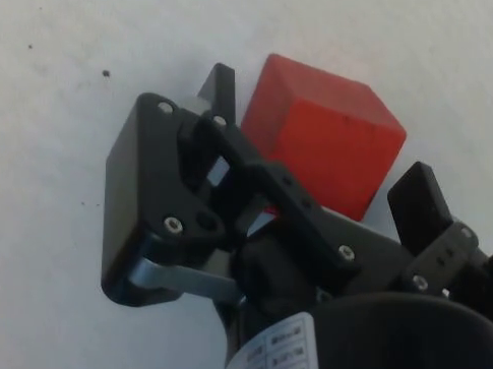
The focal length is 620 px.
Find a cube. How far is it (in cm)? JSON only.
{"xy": [322, 143], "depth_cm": 22.6}
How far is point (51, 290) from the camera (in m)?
0.308
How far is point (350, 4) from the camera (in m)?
0.256
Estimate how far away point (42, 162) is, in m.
0.271
